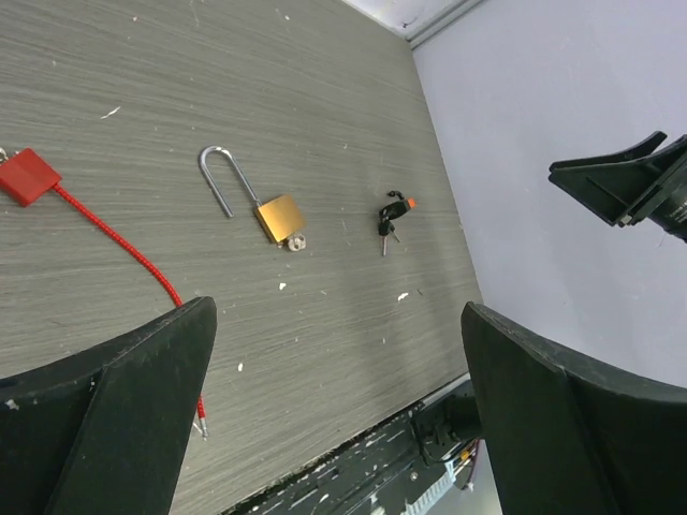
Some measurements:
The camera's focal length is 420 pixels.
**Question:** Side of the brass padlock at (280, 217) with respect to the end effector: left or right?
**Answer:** Left.

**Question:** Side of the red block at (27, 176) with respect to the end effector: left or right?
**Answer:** Left.

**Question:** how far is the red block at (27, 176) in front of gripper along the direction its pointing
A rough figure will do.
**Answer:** 16 cm.

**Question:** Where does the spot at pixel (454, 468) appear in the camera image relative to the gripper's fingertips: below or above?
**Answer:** Below.

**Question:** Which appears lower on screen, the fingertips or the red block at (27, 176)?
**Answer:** The fingertips.

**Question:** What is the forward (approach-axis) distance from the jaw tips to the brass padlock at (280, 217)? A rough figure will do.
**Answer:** 26 cm.

